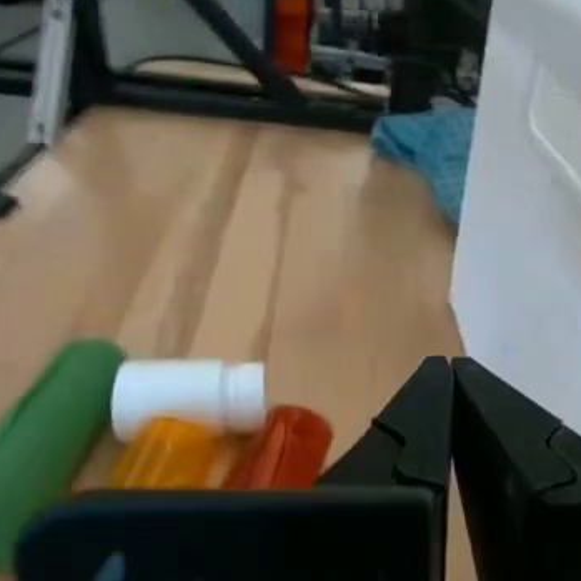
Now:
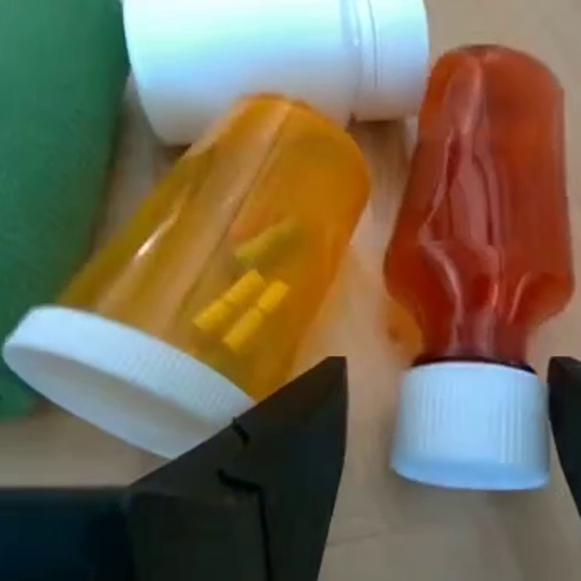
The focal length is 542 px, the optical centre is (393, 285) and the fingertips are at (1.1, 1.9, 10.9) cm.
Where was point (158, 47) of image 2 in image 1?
[125, 396]
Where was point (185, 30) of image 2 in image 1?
[140, 390]
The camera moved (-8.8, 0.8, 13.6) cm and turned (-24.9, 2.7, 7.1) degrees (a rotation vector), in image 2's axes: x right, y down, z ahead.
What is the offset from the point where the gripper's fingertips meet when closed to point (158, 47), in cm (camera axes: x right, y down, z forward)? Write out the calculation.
In image 1: (125, 396)
Lens distortion: small
Corrected for the turn = (125, 396) rotated by (24.9, -2.7, -7.1) degrees = (95, 192)
Disparity in y = 192 - 47 = 145 px
Pixels from centre = 192 - 285 = -93 px
Depth = (focal length * move down - pixels from centre * move ahead) / disparity = (542 * 0.8 - (-93) * 13.6) / 145 = (433.6 - (-1264.8)) / 145 = 1698.4 / 145 = 11.7 cm
Right of the camera = (x - centre x) * depth / focal length = (158 - 393) * 11.7 / 542 = -5.1 cm
Down from the camera = (y - centre y) * depth / focal length = (47 - 285) * 11.7 / 542 = -5.1 cm
Offset = (right, down, depth) - fingertips = (-5.1, -5.1, 11.7) - (1.1, 1.9, 10.9) = (-6.2, -7.0, 0.8) cm
Is that point where the fingertips would close? no
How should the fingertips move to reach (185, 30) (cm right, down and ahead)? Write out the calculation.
In image 1: (140, 390)
Lens distortion: small
Corrected for the turn = (140, 390) rotated by (24.9, -2.7, -7.1) degrees = (109, 184)
Disparity in y = 184 - 30 = 154 px
Pixels from centre = 184 - 285 = -101 px
Depth = (focal length * move down - pixels from centre * move ahead) / disparity = (542 * 0.8 - (-101) * 13.6) / 154 = (433.6 - (-1373.6)) / 154 = 1807.2 / 154 = 11.7 cm
Right of the camera = (x - centre x) * depth / focal length = (185 - 393) * 11.7 / 542 = -4.5 cm
Down from the camera = (y - centre y) * depth / focal length = (30 - 285) * 11.7 / 542 = -5.5 cm
Offset = (right, down, depth) - fingertips = (-4.5, -5.5, 11.7) - (1.1, 1.9, 10.9) = (-5.6, -7.4, 0.8) cm
Is that point where the fingertips would close? no
